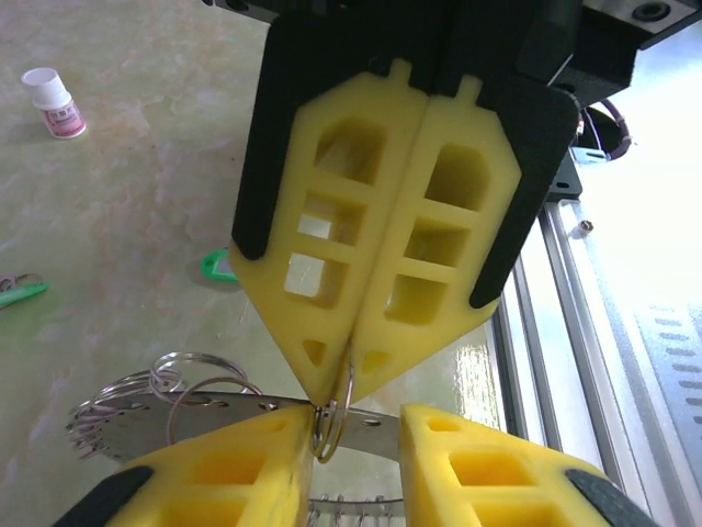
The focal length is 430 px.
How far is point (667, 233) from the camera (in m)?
0.34
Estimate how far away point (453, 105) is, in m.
0.07
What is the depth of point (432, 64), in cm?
6.7
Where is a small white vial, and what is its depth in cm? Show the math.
Pixel: (55, 103)
Edge pixels: (40, 111), (69, 93)
Size in pixels = sqrt((69 - 40)^2 + (111 - 93)^2) = 34 px
Physical size: about 2.7 cm
Depth = focal length * physical size / size in pixels = 430 * 2.7 / 34 = 34.1 cm
